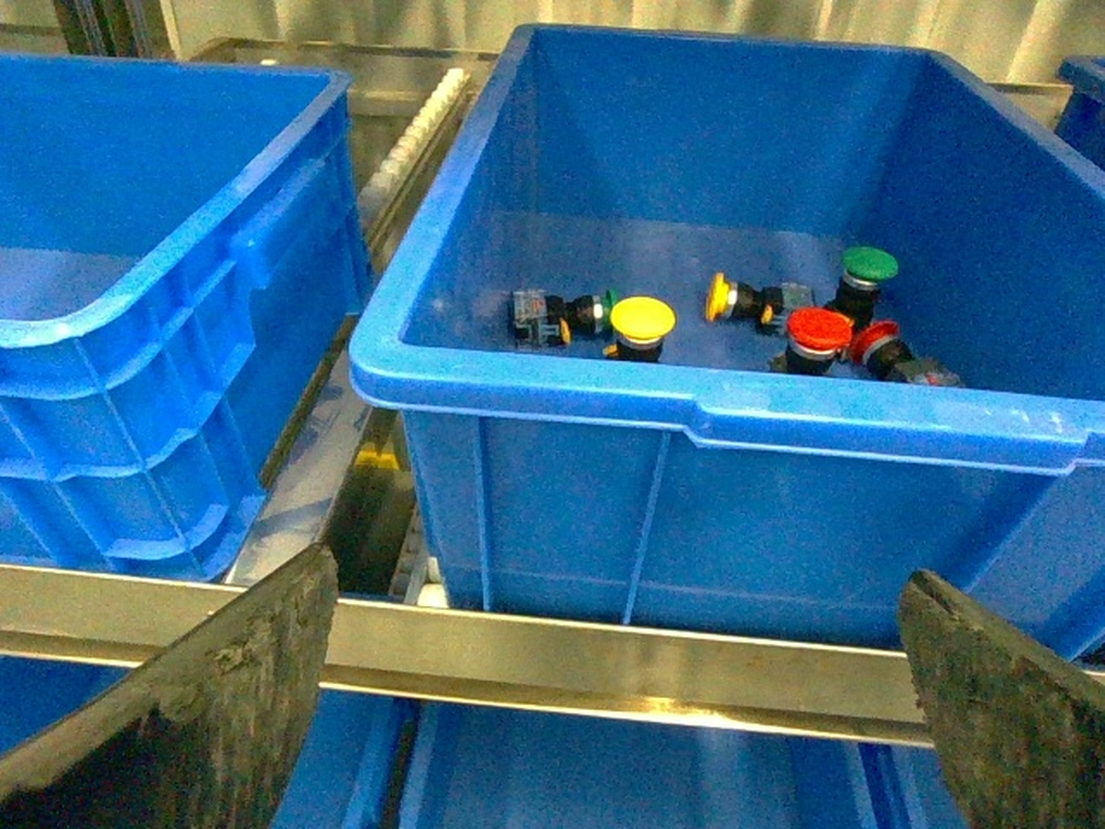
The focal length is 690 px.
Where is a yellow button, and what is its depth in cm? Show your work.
Pixel: (639, 318)
Edges: (612, 319), (675, 319)
Apparent span = 675 - 612 = 63 px
Physical span: about 4.2 cm
Depth = focal length * physical span / apparent span = 690 * 4.2 / 63 = 46.0 cm
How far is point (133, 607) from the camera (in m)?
0.331
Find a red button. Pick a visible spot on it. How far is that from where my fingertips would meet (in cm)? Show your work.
Where the fingertips would meet: at (608, 569), depth: about 10.2 cm
Red button: at (819, 329), depth: about 46.8 cm
Forward = object depth - fingertip depth = 46.8 - 10.2 = 36.6 cm
Right of the fingertips: about 17.6 cm
Down from the fingertips: about -8.6 cm
Distance = sqrt(forward^2 + right^2 + down^2) = sqrt(36.6^2 + 17.6^2 + (-8.6)^2) = 41.5 cm
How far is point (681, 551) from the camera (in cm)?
29.0
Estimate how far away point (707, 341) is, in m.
0.530
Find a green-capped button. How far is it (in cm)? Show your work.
Pixel: (869, 263)
Edges: (845, 265), (896, 265)
Apparent span = 896 - 845 = 51 px
Physical span: about 3.9 cm
Depth = focal length * physical span / apparent span = 690 * 3.9 / 51 = 52.8 cm
